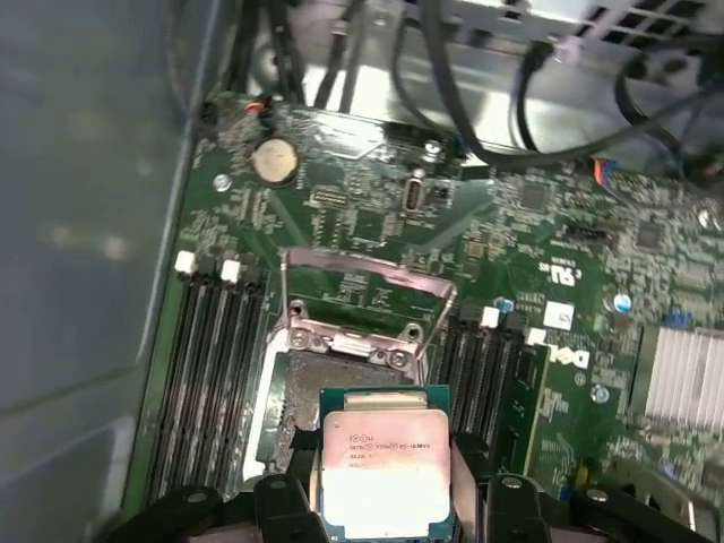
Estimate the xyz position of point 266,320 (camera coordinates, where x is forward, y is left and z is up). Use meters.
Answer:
(0.210, 0.044, -0.020)

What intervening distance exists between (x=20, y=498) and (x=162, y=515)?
82 millimetres

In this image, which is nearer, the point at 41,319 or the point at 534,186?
the point at 41,319

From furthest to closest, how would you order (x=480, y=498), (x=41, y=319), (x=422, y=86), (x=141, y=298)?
(x=422, y=86) → (x=141, y=298) → (x=41, y=319) → (x=480, y=498)

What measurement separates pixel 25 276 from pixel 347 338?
0.401ft

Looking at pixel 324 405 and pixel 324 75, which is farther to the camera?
pixel 324 75

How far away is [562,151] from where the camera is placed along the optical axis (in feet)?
0.673

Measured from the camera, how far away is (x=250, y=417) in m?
0.209

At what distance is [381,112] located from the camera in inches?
8.92

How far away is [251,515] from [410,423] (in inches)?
2.53

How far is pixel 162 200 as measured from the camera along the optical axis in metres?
0.196

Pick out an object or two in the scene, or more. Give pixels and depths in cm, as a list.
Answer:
- open socket [301,397]: 20.8 cm
- cpu [386,473]: 14.9 cm
- motherboard [375,216]: 21.3 cm
- metal bracket [368,283]: 21.2 cm

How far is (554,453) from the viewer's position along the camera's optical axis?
0.691 feet

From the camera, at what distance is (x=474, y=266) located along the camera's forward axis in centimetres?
21.2

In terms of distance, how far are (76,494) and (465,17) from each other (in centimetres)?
22.5

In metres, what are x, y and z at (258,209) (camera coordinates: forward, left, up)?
(0.213, 0.048, 0.032)

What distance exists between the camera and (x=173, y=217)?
8.20 inches

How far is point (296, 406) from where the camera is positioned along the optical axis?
207 mm
